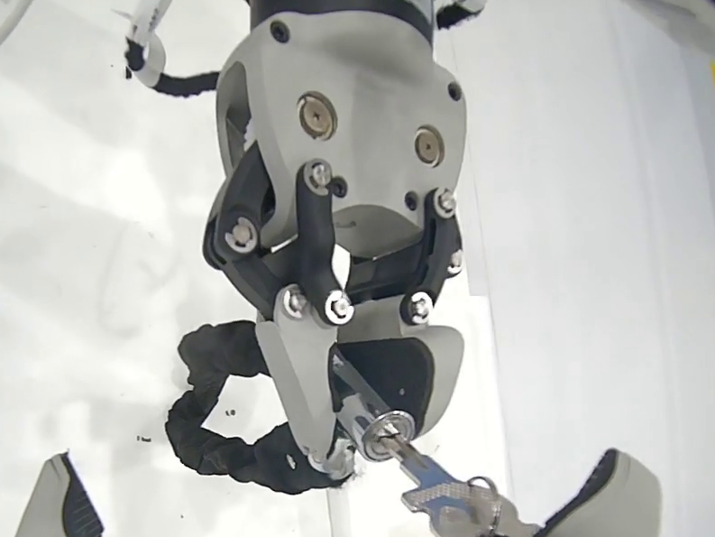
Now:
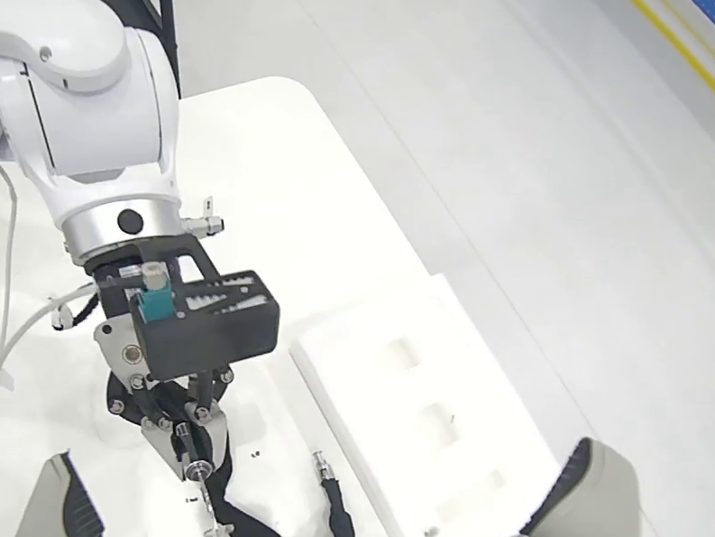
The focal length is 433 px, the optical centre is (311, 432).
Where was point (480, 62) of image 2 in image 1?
[567, 77]
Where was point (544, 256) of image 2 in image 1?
[541, 297]
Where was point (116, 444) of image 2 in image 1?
[75, 345]
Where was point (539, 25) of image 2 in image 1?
[632, 70]
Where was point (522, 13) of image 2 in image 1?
[623, 49]
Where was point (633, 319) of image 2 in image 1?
[587, 387]
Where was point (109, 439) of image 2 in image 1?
[68, 336]
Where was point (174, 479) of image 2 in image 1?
[131, 409]
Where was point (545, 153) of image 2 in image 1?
[584, 198]
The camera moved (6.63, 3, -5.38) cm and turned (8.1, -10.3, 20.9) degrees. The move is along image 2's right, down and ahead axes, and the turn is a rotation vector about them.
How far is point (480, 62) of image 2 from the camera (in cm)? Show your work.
In image 1: (567, 77)
Lens distortion: too large to triangulate
Depth ≈ 160.2 cm
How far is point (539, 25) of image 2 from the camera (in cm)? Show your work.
In image 1: (632, 70)
Lens distortion: too large to triangulate
Depth ≈ 174.4 cm
